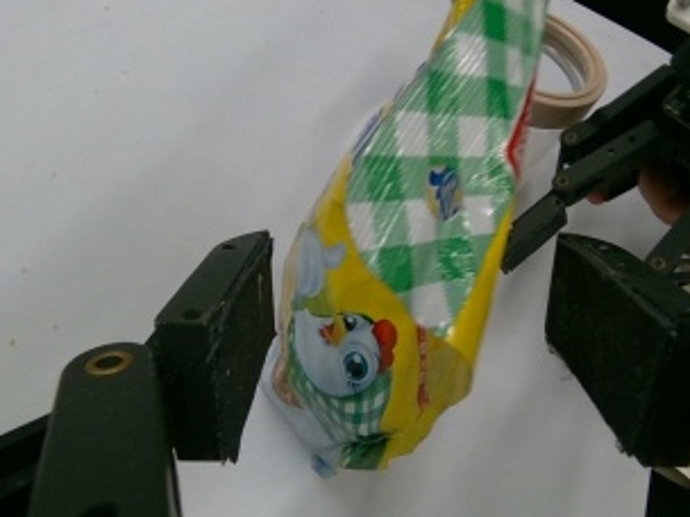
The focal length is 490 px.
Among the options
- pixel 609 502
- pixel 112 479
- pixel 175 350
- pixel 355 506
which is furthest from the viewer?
pixel 609 502

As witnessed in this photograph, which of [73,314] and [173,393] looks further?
[73,314]

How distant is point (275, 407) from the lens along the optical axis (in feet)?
0.736

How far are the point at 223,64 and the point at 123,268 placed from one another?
158 mm

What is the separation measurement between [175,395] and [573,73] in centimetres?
27.6

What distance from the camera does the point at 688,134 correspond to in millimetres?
197

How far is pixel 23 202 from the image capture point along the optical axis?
0.252 metres

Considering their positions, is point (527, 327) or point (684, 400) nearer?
point (684, 400)

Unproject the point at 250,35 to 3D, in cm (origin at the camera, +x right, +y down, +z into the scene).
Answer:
(-6.5, -15.6, 34.6)

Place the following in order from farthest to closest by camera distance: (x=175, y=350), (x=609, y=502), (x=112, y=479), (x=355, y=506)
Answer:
(x=609, y=502), (x=355, y=506), (x=175, y=350), (x=112, y=479)

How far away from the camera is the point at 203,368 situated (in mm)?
73

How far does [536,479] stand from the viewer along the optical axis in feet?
0.788

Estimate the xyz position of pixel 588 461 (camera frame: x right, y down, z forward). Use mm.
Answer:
(128, 106, 251)

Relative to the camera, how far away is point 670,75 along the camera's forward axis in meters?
0.207

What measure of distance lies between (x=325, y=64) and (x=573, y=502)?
0.309m

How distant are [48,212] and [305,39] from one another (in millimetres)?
209

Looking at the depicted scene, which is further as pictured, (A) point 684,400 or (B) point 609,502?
(B) point 609,502

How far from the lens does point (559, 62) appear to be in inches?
10.78

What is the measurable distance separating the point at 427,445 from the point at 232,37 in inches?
11.41

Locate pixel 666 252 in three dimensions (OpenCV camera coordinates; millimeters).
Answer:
(130, -2, 193)

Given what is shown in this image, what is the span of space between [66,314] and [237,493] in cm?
11.2

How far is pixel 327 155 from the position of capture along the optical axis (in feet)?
1.016

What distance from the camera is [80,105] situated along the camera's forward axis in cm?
28.7
